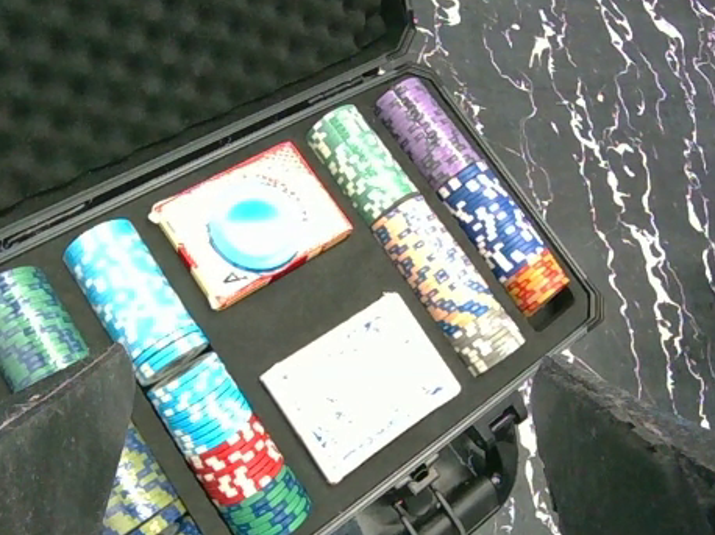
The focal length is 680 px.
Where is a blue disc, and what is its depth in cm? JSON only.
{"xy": [255, 240], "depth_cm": 36.2}
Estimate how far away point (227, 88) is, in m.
0.396
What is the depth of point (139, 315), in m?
0.328
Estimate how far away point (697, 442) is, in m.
0.092
